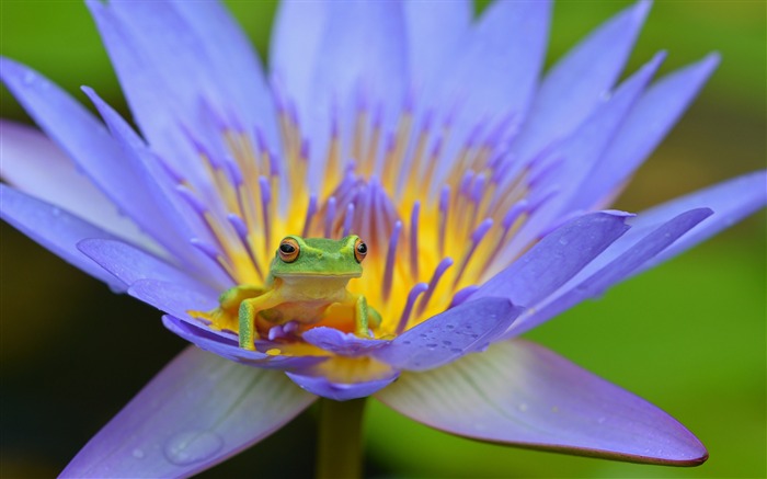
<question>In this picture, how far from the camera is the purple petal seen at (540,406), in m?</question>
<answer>0.197 metres</answer>
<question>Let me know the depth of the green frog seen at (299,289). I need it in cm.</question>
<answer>18.7 centimetres</answer>
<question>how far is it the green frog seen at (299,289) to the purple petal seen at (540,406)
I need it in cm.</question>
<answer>4.1 centimetres</answer>
